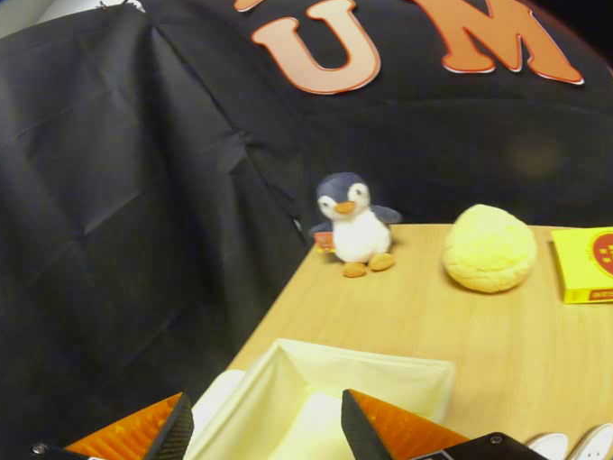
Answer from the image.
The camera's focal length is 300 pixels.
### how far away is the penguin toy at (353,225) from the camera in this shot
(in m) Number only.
0.569

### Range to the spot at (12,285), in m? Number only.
0.424

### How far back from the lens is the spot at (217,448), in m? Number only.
0.203

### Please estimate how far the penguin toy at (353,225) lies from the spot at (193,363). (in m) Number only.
0.707

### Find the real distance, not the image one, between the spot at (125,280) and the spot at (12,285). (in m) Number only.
0.322

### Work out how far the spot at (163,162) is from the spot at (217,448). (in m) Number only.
0.827

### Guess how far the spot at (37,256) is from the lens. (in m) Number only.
0.489

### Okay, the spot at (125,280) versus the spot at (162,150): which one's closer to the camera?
spot at (125,280)

